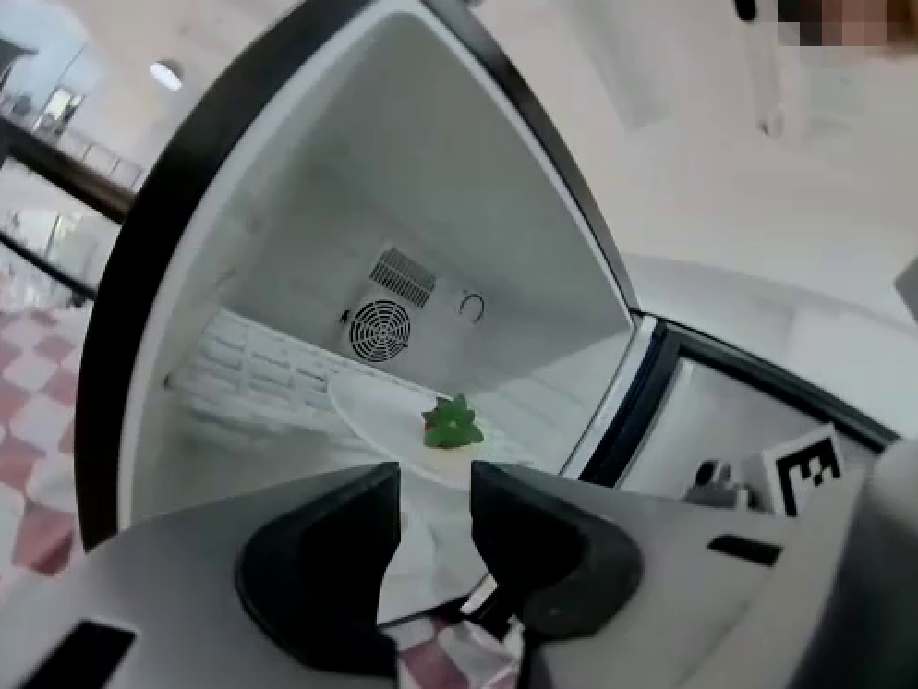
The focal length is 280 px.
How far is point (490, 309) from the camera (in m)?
0.433
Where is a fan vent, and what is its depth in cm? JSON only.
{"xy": [381, 331], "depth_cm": 33.5}
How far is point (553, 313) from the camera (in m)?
0.363
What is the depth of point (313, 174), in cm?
24.7
